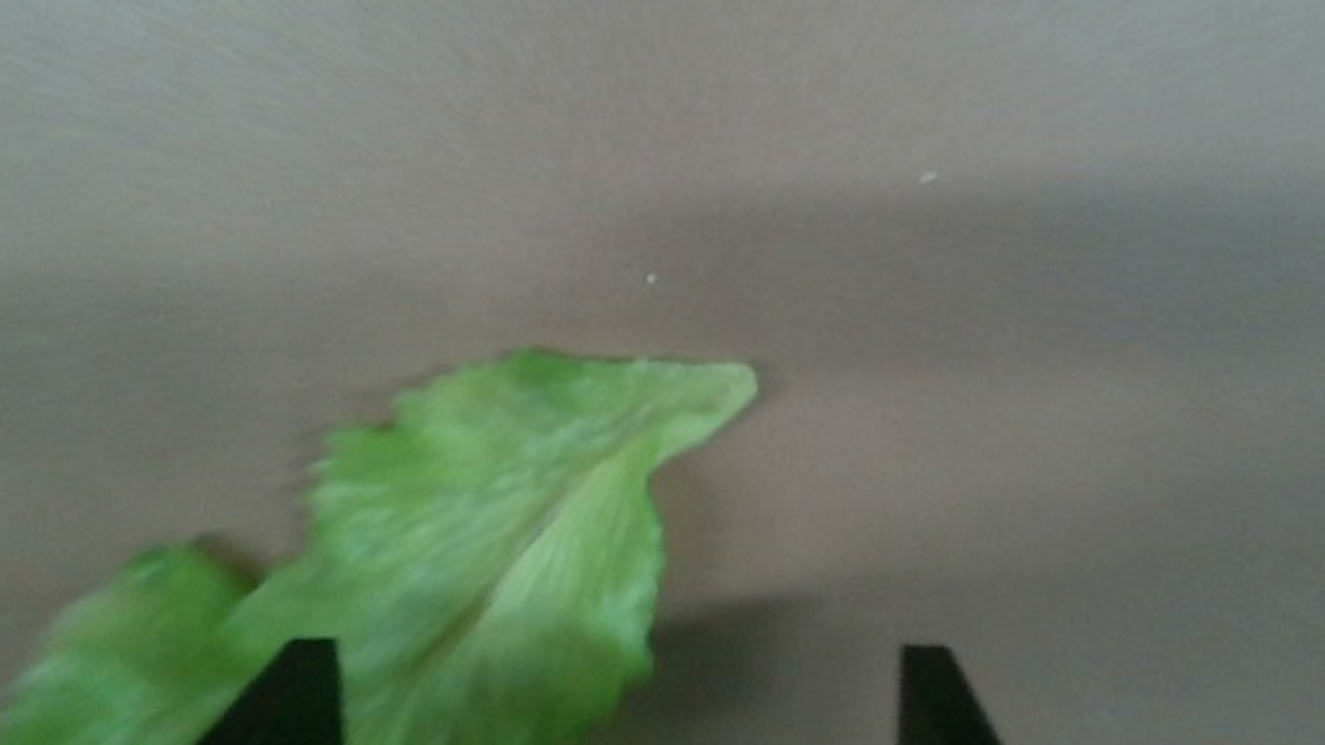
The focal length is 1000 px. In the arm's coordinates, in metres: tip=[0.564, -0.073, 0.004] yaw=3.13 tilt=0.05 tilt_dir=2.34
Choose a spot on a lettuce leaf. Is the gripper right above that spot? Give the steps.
Lettuce leaf: pixel (478, 563)
Going straight down, the gripper lands at: (629, 671)
Offset right in the image ≈ -0.023 m
Offset up in the image ≈ 0.020 m
Image right, in the arm's axes = (cos(yaw), sin(yaw)) = (cos(3.13), sin(3.13)) = (-1.000, 0.012)
Image up, in the arm's axes = (-sin(yaw), cos(yaw)) = (-0.012, -1.000)
Move = offset right * image right + offset up * image up = -0.023 * (-1.000, 0.012) + 0.020 * (-0.012, -1.000) = (0.023, -0.020) m
New position = tip + move = (0.564, -0.073) + (0.023, -0.020) = (0.587, -0.093) m
Length of the move = sqrt(0.023^2 + (-0.020)^2) = 0.030 m
Lined up (within 0.02 m)? 0.030 >= 0.02, so no
